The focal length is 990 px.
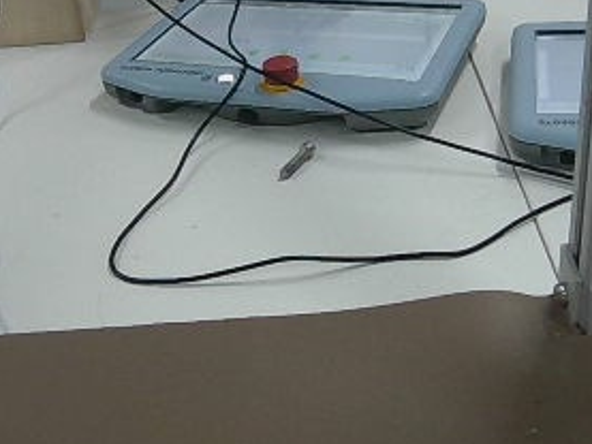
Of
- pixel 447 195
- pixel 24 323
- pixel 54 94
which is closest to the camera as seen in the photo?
pixel 24 323

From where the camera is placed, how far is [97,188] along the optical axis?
2.429 feet

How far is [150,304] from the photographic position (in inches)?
24.26

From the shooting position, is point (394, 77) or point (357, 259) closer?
point (357, 259)

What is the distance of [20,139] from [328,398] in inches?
20.41

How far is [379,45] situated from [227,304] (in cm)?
33.3

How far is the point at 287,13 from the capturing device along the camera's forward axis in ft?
3.06

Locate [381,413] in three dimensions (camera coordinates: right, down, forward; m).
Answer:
(0.031, 0.070, 0.369)

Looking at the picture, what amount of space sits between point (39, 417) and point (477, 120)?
493 millimetres

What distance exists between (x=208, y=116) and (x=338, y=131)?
0.374 ft

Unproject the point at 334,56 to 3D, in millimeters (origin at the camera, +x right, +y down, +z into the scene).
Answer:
(33, -141, 836)

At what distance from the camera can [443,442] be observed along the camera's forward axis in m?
0.35

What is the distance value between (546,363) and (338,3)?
0.62m

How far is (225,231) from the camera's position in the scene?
67.9cm

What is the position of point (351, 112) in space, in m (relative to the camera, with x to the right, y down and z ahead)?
(0.042, -0.083, 0.739)

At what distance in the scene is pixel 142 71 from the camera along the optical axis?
84.3cm

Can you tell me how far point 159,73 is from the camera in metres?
0.83

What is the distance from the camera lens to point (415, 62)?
0.81 metres

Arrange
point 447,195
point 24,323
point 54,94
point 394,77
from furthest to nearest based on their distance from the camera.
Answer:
1. point 54,94
2. point 394,77
3. point 447,195
4. point 24,323

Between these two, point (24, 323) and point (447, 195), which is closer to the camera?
point (24, 323)

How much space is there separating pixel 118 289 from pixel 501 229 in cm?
25.2

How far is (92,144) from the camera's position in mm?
801
